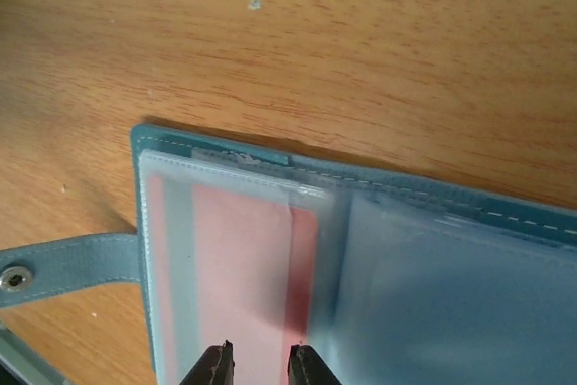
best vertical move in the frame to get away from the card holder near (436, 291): down
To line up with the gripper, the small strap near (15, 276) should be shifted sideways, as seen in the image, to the right.
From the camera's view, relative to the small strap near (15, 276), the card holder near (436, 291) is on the right.
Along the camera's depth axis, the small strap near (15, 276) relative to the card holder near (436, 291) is farther.
